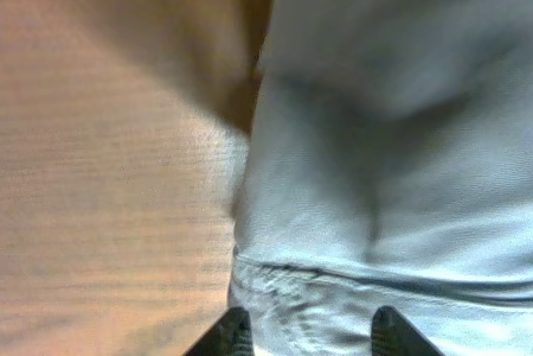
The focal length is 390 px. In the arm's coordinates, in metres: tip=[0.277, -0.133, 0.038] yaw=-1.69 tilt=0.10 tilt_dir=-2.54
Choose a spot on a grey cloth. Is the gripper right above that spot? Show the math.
Grey cloth: at (466, 191)
Going straight down, the gripper lands at: (301, 221)
Gap right in the image ≈ 0.054 m
Gap up in the image ≈ 0.013 m
Image right, in the arm's axes = (cos(yaw), sin(yaw)) = (cos(-1.69), sin(-1.69)) = (-0.119, -0.993)
Image up, in the arm's axes = (-sin(yaw), cos(yaw)) = (0.993, -0.119)
Move = gap right × image right + gap up × image up = 0.054 × (-0.119, -0.993) + 0.013 × (0.993, -0.119) = (0.006, -0.055) m
Goal = tip + move = (0.277, -0.133) + (0.006, -0.055) = (0.283, -0.188) m
Distance to move = √(0.006² + (-0.055)²) = 0.055 m
Lined up (within 0.02 m)? 0.055 ≥ 0.02, so no
